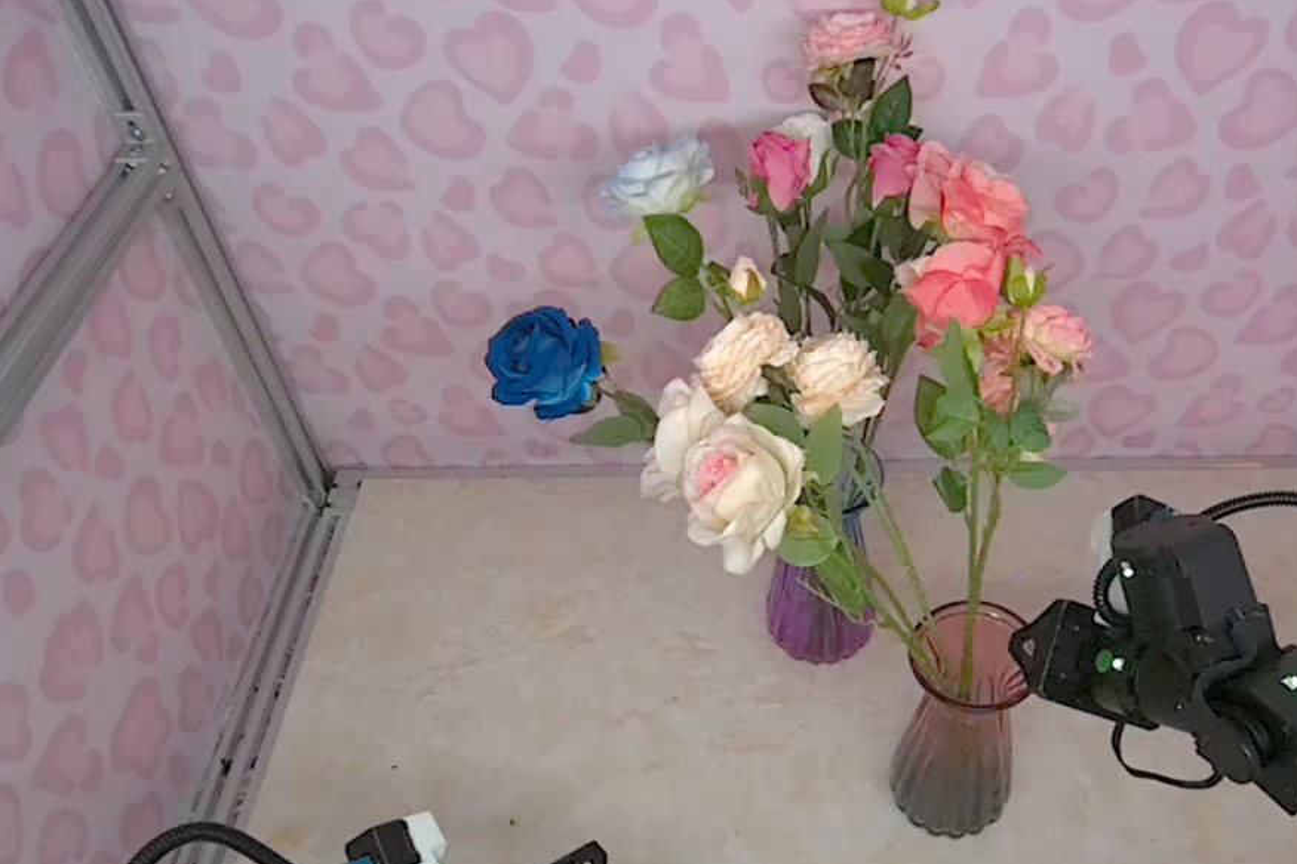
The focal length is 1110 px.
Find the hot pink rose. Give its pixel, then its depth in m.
(890, 163), 0.828 m
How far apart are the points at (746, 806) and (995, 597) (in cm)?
30.5
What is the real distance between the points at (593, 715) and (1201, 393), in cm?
72.8
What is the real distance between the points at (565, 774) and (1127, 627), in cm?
53.1
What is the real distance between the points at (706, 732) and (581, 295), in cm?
44.5
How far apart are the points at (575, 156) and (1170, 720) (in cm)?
70.3
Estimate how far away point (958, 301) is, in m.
0.717
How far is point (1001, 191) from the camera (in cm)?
74.9
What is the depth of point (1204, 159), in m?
0.996
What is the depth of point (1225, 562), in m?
0.605
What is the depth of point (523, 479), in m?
1.238
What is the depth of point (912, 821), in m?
0.946
